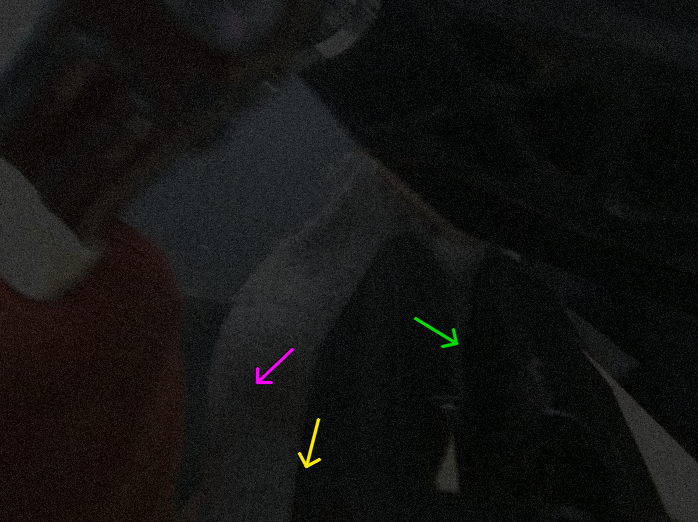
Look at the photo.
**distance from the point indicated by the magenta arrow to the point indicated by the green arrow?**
About 4.2 cm.

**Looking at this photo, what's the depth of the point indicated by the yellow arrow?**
About 6.6 cm.

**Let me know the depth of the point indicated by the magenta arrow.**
About 10.1 cm.

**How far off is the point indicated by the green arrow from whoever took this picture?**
About 7.1 cm.

